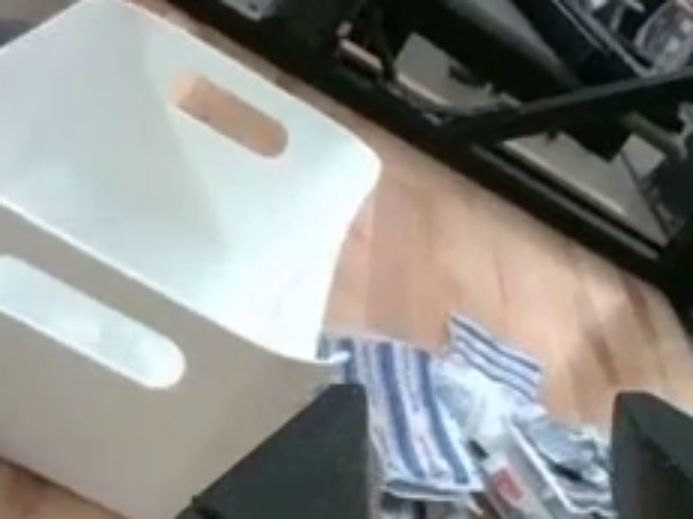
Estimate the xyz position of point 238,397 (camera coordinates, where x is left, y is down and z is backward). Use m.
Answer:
(0.030, 0.039, -0.276)

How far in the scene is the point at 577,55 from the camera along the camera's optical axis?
1.095m

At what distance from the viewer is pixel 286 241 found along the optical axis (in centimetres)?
45.7

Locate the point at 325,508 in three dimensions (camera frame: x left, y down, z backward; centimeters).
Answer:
(0.2, 2.0, -7.6)

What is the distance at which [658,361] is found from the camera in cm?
68.8

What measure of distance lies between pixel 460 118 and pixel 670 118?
19.8 centimetres

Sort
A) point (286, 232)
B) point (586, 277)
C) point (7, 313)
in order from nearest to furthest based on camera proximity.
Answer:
point (7, 313) → point (286, 232) → point (586, 277)

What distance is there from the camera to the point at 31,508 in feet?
0.974

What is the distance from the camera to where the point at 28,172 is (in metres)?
0.433

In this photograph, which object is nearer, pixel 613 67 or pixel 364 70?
pixel 364 70

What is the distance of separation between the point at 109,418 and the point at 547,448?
0.235m

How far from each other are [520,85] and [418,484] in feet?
2.609

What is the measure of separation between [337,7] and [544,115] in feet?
0.658

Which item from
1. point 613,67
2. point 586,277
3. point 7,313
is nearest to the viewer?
point 7,313

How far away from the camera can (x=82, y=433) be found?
0.293 meters

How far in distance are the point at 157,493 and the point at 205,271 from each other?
6.81 inches

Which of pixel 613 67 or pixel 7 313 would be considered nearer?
pixel 7 313

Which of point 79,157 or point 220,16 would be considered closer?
point 79,157

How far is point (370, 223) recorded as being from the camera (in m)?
0.618

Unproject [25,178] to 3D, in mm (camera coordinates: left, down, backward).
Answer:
(138, -35, -430)

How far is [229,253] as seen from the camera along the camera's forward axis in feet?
1.537

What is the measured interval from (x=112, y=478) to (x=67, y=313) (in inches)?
2.11

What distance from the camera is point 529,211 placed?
81.3cm
